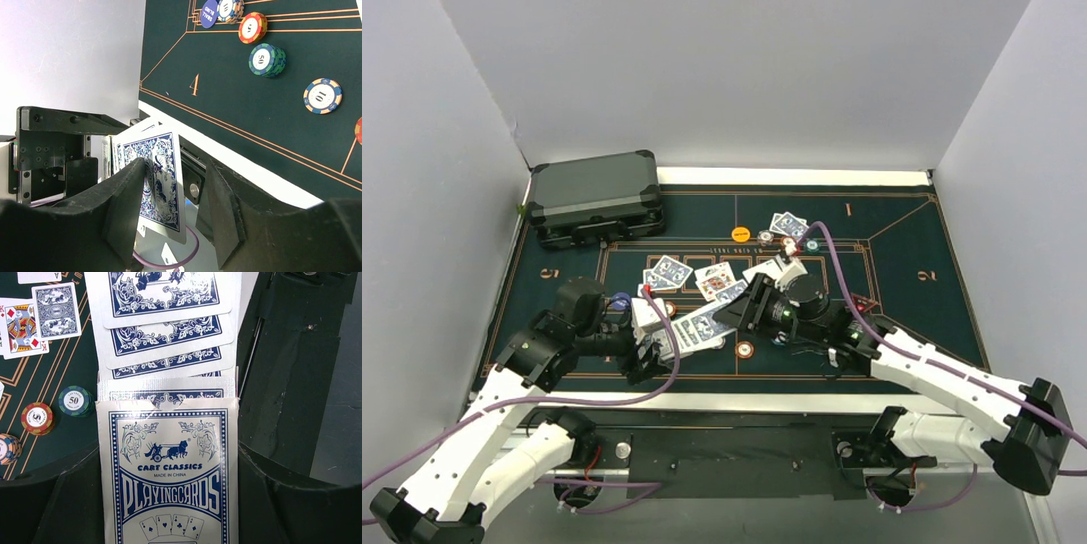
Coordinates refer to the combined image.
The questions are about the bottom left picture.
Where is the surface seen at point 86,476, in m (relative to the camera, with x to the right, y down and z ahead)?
(-0.034, 0.024, 0.080)

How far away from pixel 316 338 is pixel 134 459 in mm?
390

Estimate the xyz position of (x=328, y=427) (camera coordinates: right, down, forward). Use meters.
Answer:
(0.236, 0.026, 0.349)

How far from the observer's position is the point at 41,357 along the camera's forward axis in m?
0.322

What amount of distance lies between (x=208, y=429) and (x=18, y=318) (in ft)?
1.204

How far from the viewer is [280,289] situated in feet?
1.231

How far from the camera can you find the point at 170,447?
0.102 metres

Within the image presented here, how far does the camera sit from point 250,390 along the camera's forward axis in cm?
34.8

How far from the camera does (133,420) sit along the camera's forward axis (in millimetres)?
101

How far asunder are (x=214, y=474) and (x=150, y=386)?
4.8 cm

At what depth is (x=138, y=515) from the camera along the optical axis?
7.4 cm

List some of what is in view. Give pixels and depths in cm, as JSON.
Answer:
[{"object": "card box", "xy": [170, 486], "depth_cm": 10.2}]

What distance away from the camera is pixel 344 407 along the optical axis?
1.164ft

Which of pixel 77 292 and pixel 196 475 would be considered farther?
pixel 77 292

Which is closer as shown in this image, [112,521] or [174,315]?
[112,521]

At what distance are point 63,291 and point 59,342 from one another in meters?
0.083

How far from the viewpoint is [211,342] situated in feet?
0.344

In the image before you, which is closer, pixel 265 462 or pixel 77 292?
pixel 265 462
